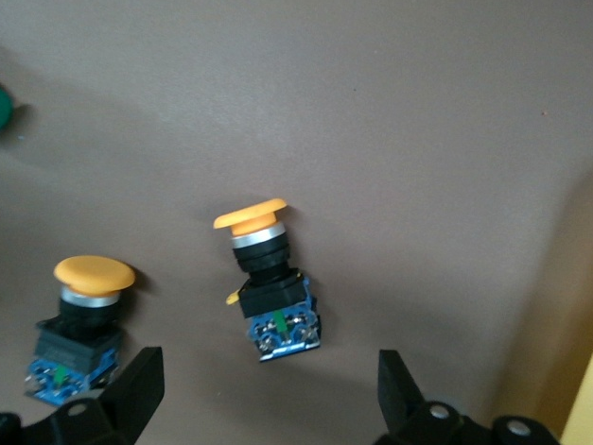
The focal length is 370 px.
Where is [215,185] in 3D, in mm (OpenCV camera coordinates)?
(-46, -21, 209)

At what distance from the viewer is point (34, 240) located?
0.22 metres

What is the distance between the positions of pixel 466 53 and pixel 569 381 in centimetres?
18.6

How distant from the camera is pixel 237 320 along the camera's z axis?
21.2 cm

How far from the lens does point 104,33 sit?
210 mm

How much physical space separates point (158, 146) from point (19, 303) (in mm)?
131

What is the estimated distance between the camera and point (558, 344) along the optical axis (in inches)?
7.68

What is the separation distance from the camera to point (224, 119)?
206 mm

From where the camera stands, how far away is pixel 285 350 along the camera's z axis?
18.4 cm

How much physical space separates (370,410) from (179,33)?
0.24 m

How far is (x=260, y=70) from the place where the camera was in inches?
8.01

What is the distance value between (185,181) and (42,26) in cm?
12.4

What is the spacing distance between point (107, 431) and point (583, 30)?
268 millimetres

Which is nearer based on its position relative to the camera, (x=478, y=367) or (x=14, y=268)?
(x=478, y=367)

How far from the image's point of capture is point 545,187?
193mm

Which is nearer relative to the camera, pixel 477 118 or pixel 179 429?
pixel 477 118

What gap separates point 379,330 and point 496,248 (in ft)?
0.26

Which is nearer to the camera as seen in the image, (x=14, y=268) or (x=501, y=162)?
(x=501, y=162)

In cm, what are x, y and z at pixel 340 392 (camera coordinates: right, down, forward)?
(2.6, 9.8, 20.9)

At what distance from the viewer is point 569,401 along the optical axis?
19.6cm

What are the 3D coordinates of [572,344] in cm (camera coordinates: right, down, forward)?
(14.9, 6.6, 19.4)
